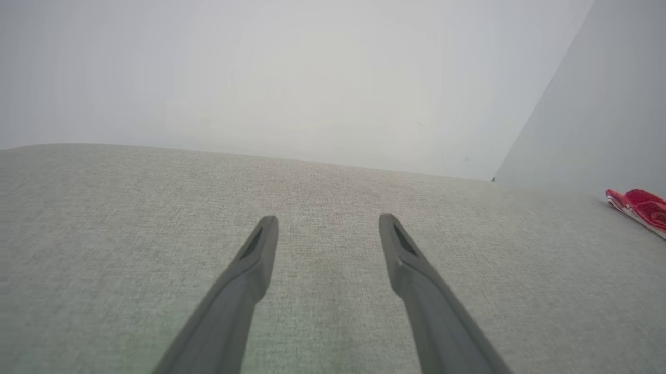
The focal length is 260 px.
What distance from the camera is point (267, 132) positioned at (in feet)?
1.570

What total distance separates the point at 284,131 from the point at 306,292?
0.378 meters

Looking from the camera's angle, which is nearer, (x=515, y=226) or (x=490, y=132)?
(x=515, y=226)

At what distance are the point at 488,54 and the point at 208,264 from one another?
1.827ft

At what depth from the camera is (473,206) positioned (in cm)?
24.8

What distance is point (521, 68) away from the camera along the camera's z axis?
1.589 ft

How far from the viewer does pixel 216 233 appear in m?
0.177

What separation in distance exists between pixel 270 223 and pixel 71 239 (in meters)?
0.160

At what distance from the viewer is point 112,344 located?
0.113 metres

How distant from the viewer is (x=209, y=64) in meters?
0.403

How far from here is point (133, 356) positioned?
11.1cm

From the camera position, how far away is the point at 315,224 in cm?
19.6

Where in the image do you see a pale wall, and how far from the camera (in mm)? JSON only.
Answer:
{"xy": [313, 77], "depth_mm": 440}

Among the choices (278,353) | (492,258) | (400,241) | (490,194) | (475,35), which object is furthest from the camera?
(475,35)

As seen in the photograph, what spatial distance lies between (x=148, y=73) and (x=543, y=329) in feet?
1.815

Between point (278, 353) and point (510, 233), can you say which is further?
point (510, 233)

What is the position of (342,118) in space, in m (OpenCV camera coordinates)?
(0.020, -0.120, 0.488)

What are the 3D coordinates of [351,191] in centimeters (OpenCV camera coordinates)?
(1.9, 1.1, 24.0)
